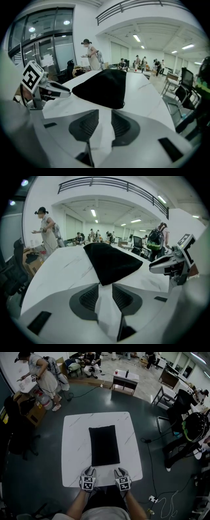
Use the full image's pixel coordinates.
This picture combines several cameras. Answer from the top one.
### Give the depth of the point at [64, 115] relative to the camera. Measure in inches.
5.3 in

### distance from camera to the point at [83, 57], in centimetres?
214.0 cm

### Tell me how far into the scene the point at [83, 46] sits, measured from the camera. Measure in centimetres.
193.0 cm

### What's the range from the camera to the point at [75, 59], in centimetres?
214.4 cm

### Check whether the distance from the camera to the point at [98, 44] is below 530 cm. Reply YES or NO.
YES

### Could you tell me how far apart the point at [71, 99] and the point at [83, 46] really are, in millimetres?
2727 mm

